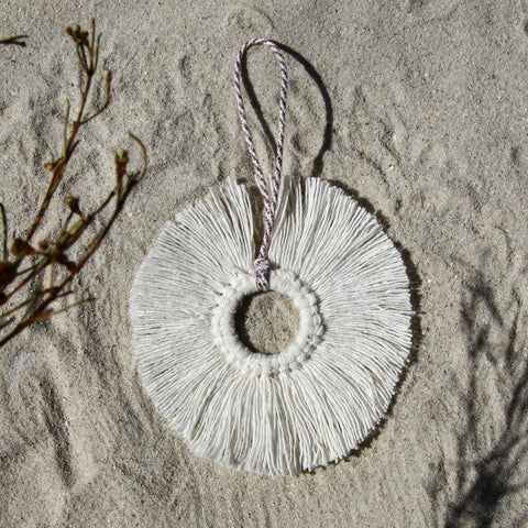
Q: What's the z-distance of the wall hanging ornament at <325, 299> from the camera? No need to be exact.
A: About 32 cm.
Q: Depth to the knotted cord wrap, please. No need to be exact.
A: About 31 cm.
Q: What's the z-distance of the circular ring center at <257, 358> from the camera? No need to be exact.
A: About 31 cm.
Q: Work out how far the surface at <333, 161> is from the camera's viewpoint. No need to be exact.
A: About 33 cm.
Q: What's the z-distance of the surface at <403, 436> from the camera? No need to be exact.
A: About 32 cm.
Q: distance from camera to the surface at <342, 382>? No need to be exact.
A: About 31 cm.
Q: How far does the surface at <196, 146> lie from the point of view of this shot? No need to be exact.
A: About 33 cm.
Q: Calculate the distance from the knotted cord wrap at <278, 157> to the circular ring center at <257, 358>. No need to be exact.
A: About 8 cm.
